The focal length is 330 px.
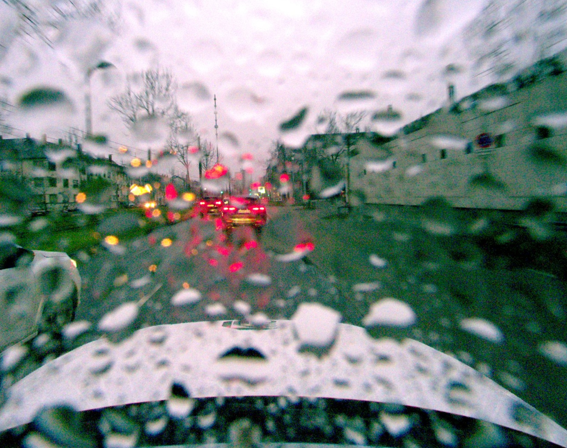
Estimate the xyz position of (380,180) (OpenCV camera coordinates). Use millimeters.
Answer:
(8959, -4164, 32352)

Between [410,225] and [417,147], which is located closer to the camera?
[410,225]

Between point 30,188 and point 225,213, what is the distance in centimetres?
6218

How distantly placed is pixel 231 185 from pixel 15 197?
64204 mm

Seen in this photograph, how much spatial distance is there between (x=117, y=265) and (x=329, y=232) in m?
7.71

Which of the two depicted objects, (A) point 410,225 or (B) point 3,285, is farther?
(A) point 410,225

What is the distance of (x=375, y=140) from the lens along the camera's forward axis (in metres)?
34.3

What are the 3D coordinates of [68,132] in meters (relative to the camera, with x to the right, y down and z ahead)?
(-21.03, -8.74, 29.51)

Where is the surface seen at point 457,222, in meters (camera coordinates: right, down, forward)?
(6.60, -0.13, 13.77)

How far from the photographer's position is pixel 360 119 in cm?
1918

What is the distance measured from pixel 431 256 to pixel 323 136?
44.5ft

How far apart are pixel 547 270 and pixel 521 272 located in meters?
0.53

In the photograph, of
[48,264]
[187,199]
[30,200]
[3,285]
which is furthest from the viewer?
[30,200]

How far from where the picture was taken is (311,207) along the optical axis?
32.5 m

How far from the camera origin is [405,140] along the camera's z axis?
26.7 meters

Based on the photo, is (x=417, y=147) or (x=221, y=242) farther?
(x=417, y=147)

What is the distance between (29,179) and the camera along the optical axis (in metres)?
55.6

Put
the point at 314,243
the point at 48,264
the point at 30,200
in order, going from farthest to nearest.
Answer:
the point at 30,200 → the point at 314,243 → the point at 48,264

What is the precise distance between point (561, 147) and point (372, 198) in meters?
20.7

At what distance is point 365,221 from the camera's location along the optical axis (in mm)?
16674

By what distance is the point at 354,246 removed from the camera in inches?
362

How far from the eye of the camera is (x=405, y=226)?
524 inches

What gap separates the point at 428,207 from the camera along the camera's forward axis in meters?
23.5
